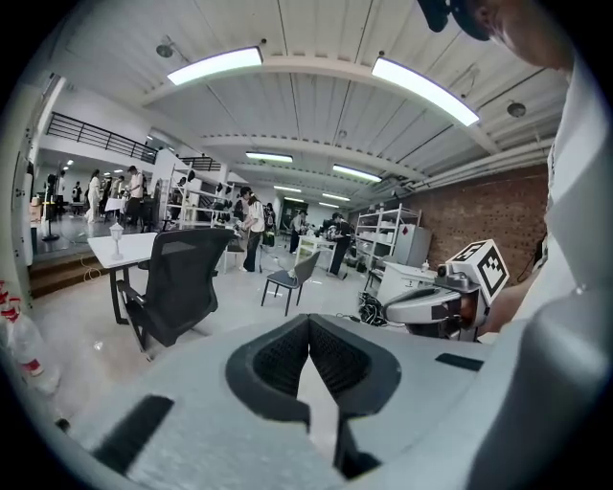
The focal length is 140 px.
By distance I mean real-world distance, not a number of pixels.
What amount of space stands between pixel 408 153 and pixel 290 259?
144.92 inches

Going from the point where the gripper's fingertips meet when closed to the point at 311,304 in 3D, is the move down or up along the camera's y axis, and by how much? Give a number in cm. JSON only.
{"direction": "down", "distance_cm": 80.4}

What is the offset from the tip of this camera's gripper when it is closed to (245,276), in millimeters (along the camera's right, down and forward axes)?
(-1048, 509, 2273)

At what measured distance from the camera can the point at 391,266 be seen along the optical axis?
1.931 meters

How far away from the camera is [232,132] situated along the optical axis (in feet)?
8.645

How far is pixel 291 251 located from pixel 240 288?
267.3 centimetres

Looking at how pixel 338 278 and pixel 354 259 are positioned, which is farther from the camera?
pixel 354 259

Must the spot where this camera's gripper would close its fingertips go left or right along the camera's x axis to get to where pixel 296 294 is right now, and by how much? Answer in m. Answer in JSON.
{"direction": "left", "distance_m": 0.145}

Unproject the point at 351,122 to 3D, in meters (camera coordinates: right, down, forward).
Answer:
(0.745, -1.998, 1.892)

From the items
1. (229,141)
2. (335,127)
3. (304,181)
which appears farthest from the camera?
(304,181)

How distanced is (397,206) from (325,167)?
2462mm

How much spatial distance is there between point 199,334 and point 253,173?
16.937 ft

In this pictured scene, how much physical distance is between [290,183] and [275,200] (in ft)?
2.734

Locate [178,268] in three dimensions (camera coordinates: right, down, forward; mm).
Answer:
(-575, 112, 528)

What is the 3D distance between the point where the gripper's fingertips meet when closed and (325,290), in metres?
2.523

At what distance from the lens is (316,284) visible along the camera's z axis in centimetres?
266.2

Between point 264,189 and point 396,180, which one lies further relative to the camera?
point 264,189

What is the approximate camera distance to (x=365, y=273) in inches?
160.18

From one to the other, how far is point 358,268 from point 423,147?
3.480m

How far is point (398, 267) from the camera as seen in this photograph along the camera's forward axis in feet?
6.201

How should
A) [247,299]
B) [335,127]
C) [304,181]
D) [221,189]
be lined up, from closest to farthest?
[247,299] → [335,127] → [221,189] → [304,181]

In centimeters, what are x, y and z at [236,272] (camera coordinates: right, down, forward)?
(-124.7, 51.2, 243.4)

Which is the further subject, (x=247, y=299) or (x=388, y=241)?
(x=388, y=241)

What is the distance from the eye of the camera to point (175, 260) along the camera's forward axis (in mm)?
492

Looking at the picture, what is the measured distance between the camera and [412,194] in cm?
327.5

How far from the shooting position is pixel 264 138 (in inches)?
109.52

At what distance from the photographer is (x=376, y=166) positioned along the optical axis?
9.162 feet
